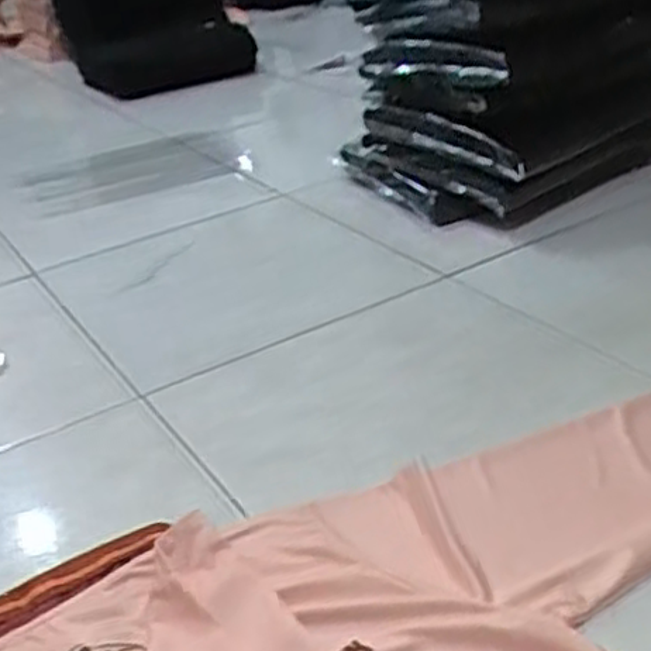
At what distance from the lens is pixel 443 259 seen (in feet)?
3.902

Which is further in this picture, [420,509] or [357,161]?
[357,161]

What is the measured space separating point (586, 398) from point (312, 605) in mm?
382

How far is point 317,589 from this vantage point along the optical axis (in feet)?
2.073

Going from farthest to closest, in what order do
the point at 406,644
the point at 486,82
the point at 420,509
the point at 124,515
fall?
the point at 486,82 → the point at 124,515 → the point at 420,509 → the point at 406,644

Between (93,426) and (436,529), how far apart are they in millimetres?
371

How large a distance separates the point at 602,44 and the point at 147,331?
74.9 cm

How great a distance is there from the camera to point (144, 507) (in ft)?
2.545

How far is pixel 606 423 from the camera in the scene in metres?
0.765

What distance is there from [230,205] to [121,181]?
302 mm

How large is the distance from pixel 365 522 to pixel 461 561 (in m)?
0.088

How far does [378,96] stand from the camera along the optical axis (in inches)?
50.55

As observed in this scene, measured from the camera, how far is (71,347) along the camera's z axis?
1.003 m

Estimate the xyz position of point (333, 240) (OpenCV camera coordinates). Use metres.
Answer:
(0.011, -0.119, 1.232)

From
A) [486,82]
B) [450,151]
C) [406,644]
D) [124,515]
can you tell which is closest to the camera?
[406,644]

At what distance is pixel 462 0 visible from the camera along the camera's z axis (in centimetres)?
113.9

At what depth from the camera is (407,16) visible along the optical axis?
4.219 feet

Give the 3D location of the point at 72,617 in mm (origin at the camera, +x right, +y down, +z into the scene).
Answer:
(-179, 207, 621)

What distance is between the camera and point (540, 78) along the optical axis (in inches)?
45.08

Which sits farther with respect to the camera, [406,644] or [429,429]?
[429,429]

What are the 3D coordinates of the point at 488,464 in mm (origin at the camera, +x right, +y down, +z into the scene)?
(137, 117, 751)

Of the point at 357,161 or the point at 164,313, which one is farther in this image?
the point at 357,161

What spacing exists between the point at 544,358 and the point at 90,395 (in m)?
0.465
